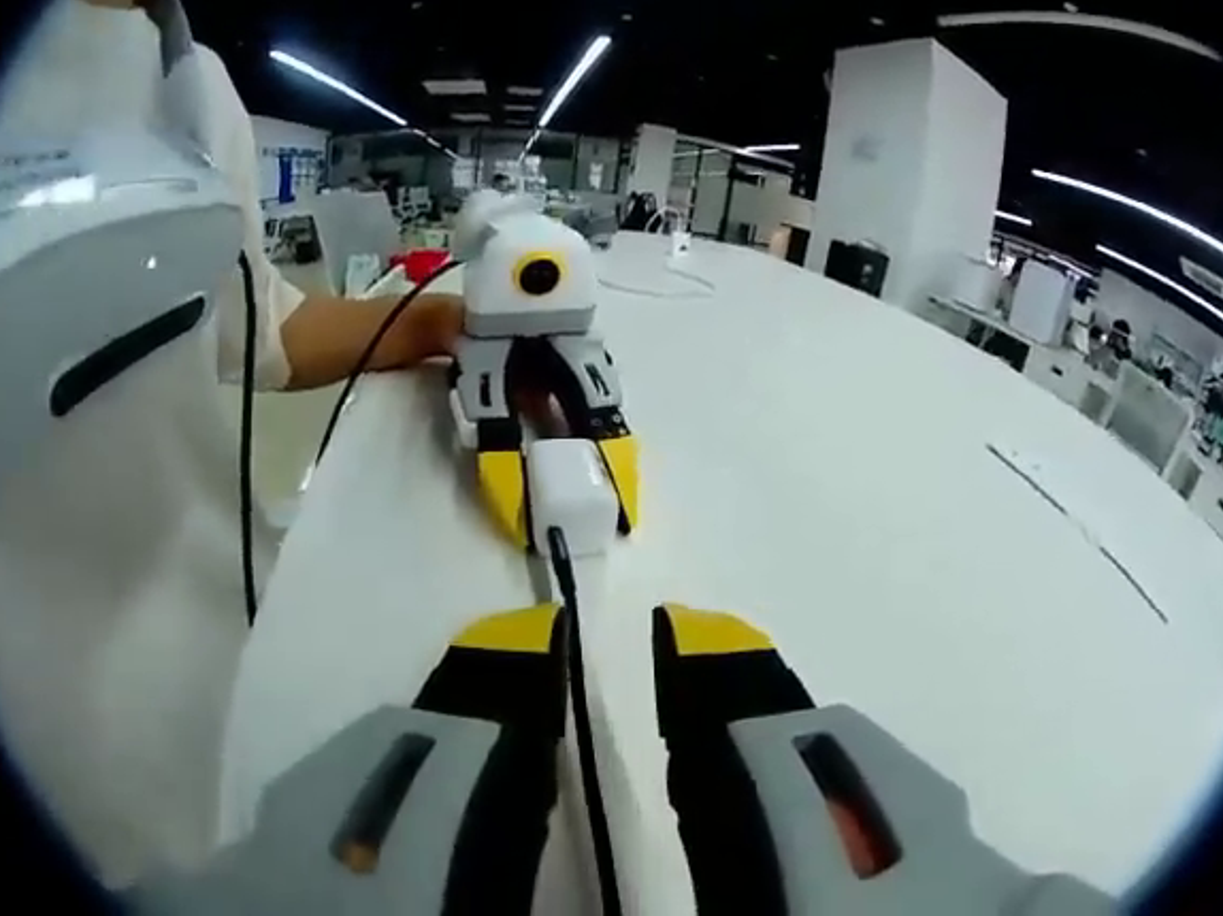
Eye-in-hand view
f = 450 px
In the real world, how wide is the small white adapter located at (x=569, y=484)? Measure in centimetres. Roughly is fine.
I'd put it at 4 cm.
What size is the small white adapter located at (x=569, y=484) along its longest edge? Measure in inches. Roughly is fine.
It comes to about 2 in.
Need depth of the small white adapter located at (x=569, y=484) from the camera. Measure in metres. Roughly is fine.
It's 0.20 m away.
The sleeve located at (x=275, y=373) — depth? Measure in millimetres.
The depth is 319 mm.
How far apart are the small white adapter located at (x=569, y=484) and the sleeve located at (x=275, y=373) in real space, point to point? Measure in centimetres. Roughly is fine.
approx 31 cm
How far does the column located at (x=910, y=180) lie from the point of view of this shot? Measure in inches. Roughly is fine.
It's about 83 in away.
